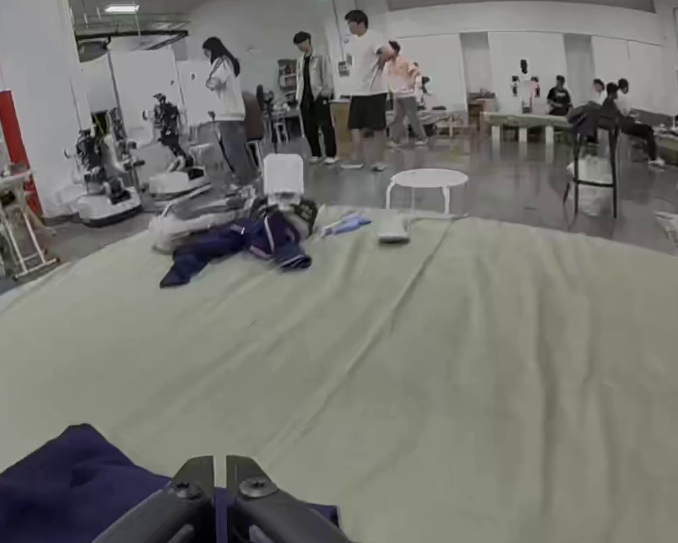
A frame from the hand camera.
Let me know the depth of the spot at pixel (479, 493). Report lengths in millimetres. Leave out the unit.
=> 285
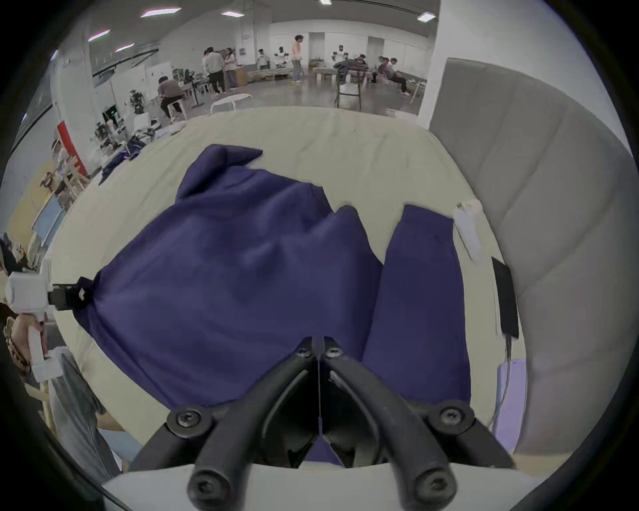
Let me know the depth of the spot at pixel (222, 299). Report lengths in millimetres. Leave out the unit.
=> 217
